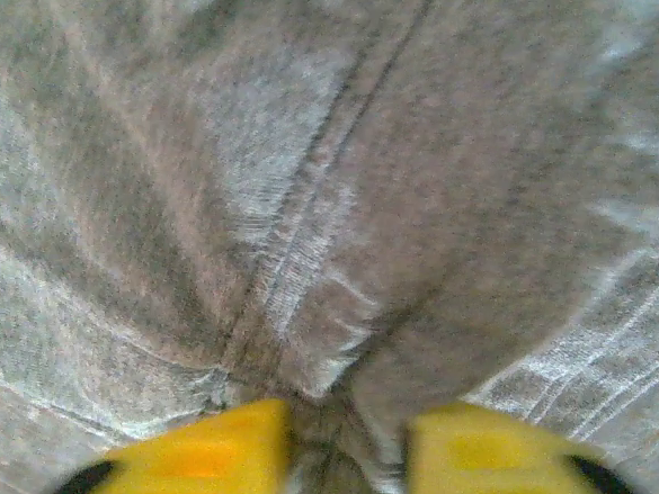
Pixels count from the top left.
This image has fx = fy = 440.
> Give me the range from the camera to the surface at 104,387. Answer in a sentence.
The surface at 104,387 sits 0.132 metres from the camera.
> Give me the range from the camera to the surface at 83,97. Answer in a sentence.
The surface at 83,97 sits 0.105 metres from the camera.
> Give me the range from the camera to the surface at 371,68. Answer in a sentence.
The surface at 371,68 sits 0.093 metres from the camera.
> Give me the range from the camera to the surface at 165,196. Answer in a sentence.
The surface at 165,196 sits 0.109 metres from the camera.
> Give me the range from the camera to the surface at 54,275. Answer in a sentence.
The surface at 54,275 sits 0.122 metres from the camera.
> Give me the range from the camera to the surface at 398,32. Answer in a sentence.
The surface at 398,32 sits 0.090 metres from the camera.
